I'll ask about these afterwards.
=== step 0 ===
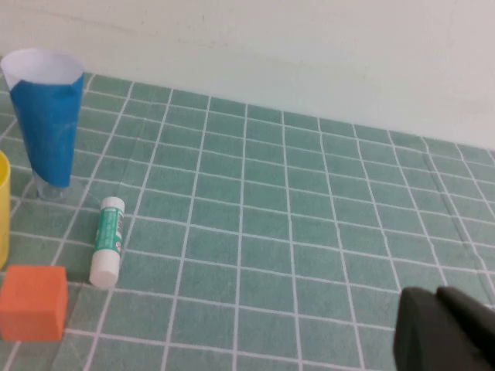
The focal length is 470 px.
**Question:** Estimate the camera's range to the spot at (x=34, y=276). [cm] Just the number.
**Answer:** 30.3

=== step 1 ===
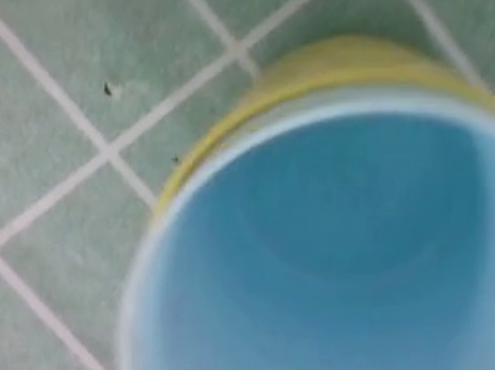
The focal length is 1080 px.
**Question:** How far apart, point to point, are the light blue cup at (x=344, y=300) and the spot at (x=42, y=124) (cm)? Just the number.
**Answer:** 8.6

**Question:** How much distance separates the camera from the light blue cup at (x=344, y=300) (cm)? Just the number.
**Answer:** 26.4

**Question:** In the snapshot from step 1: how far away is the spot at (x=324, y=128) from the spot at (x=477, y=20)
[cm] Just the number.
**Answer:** 4.5

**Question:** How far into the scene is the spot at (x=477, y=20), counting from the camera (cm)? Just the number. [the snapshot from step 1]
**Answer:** 25.8

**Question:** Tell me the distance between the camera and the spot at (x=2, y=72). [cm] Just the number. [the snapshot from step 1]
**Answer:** 26.2

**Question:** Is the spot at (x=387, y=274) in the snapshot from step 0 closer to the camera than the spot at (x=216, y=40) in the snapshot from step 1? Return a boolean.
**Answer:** false

